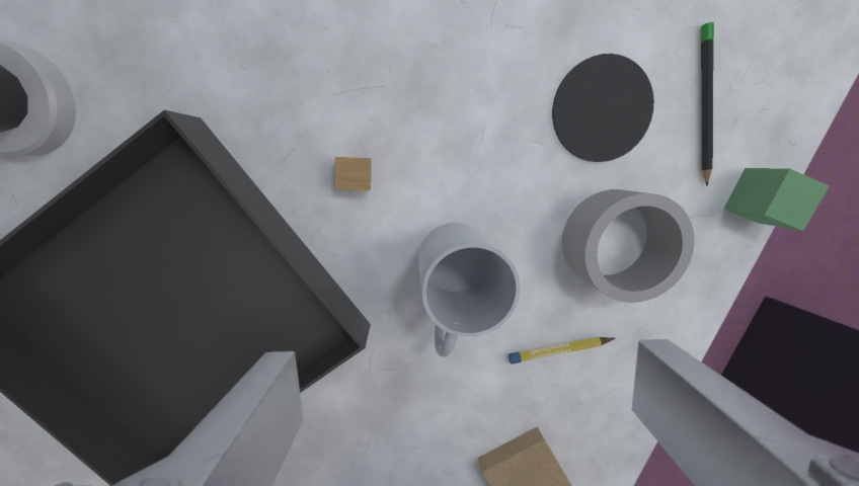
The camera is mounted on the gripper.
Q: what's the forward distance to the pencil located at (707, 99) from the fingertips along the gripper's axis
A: around 25.0 cm
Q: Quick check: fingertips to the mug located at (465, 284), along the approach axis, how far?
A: around 24.2 cm
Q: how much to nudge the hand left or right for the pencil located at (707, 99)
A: 24.3 cm to the right
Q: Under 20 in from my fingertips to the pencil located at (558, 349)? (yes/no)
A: yes
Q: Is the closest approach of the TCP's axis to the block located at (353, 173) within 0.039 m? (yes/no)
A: no
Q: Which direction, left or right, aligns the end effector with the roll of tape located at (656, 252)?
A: right
